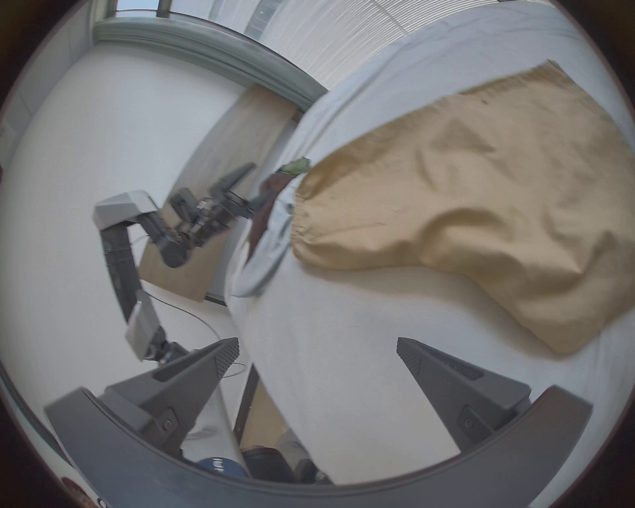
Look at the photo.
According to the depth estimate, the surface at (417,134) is 6.3 inches from the camera.
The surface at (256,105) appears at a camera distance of 36.1 inches.
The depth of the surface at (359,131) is 12.9 inches.
